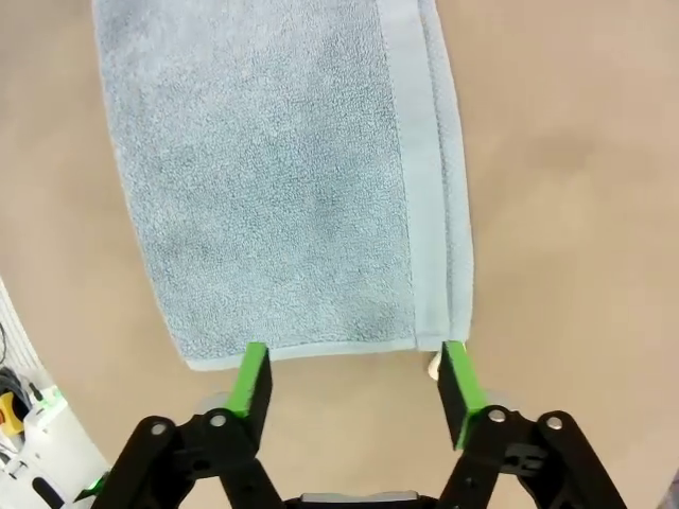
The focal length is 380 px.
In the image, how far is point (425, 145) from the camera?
174 millimetres

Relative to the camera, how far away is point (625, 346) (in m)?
0.196

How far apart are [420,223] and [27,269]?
0.306 m

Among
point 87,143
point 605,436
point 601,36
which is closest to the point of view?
point 601,36

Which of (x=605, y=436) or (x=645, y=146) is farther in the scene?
(x=605, y=436)

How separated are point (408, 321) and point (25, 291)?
12.31 inches

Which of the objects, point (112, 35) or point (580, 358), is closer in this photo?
point (112, 35)

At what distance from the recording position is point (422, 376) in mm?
222

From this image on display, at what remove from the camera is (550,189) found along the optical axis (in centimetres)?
17.2

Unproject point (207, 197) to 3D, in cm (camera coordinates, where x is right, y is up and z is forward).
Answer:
(-7.3, 3.3, 19.9)

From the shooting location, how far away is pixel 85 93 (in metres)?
0.186

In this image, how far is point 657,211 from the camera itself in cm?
16.5

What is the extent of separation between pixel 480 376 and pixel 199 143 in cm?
20.9

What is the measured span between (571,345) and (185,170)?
24.6cm

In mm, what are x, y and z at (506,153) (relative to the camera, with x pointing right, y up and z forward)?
(79, 51, 170)

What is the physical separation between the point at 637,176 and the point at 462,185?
0.102 meters

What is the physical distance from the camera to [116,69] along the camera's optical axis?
0.585ft

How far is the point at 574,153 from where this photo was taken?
16.3cm

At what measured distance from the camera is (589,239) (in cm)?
17.8

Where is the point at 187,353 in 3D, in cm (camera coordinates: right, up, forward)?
(-10.4, -6.4, 24.1)

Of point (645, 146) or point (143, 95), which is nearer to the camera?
point (645, 146)

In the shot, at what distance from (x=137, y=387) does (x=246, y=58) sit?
0.250 metres

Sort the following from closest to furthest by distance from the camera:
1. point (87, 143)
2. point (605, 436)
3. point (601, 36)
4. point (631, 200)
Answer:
1. point (601, 36)
2. point (631, 200)
3. point (87, 143)
4. point (605, 436)
